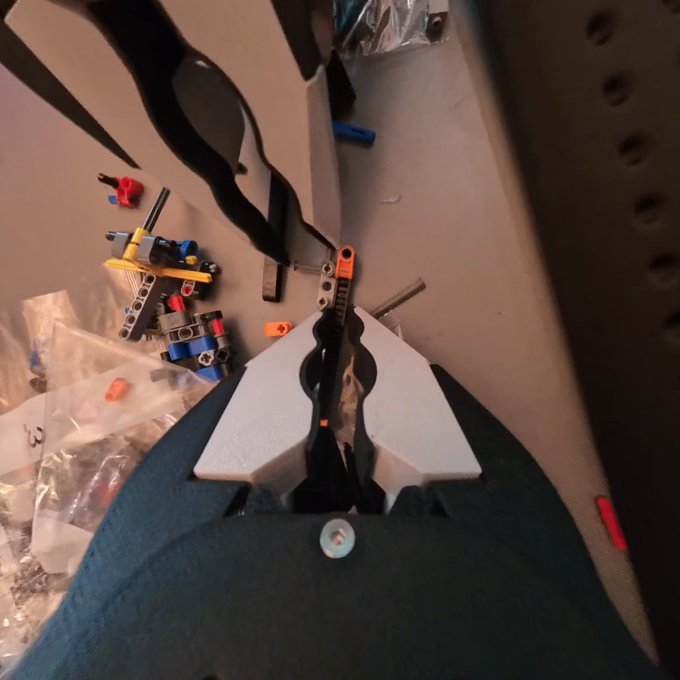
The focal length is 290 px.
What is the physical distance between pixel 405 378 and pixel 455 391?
0.015 meters

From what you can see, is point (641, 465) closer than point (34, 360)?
Yes

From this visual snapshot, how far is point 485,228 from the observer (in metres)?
0.134

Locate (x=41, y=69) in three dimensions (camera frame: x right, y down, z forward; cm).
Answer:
(-8.5, -7.7, 8.2)

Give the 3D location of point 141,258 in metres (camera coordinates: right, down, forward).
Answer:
(-0.098, -0.040, 0.141)

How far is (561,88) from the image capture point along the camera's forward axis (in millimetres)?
106

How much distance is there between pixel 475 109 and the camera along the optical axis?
130 mm

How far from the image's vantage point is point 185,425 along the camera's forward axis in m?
0.074

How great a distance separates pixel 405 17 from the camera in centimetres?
13.2

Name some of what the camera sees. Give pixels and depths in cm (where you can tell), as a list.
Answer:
- grey axle (399,294): 14.5 cm
- dark perforated panel (625,183): 10.3 cm
- blue pin (353,132): 13.8 cm
- short black beam (273,283): 15.4 cm
- light grey two-hole connector (326,285): 14.7 cm
- loose orange connector (277,328)

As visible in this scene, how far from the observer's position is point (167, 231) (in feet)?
0.569

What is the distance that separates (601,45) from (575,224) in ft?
0.195

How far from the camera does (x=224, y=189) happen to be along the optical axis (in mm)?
112

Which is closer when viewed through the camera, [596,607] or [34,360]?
[596,607]

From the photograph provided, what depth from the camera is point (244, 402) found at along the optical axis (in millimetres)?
81

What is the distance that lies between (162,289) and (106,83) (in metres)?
0.099

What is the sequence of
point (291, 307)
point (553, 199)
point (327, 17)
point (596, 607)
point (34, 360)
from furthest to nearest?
point (34, 360), point (291, 307), point (553, 199), point (327, 17), point (596, 607)

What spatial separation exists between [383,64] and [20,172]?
245mm
